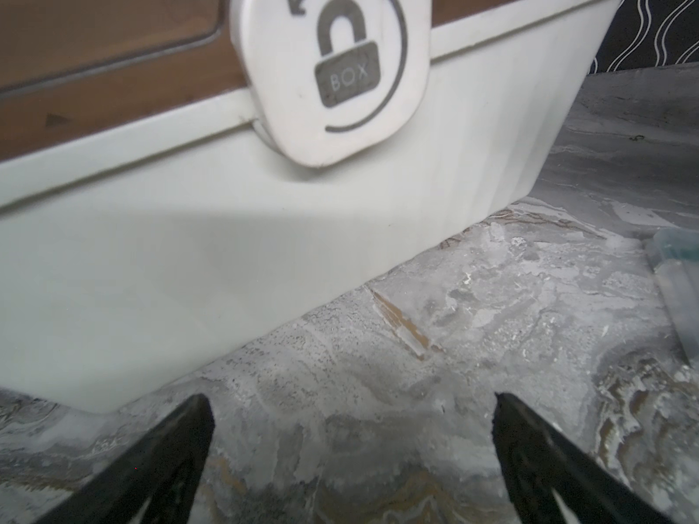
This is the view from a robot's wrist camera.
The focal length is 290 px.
In terms of depth, which comes first from the camera: the spot at [148, 319] or the spot at [168, 68]? The spot at [168, 68].
Would you say the spot at [273, 178] sits under 6 centimeters away from the camera? No.
Which one is farther, camera-wise: the spot at [351, 223] or the spot at [582, 313]? The spot at [582, 313].
Nearer to camera: the spot at [122, 356], or the spot at [542, 239]? The spot at [122, 356].
Let me check the distance from the spot at [542, 239] to the spot at [582, 313]. 5.4 centimeters.
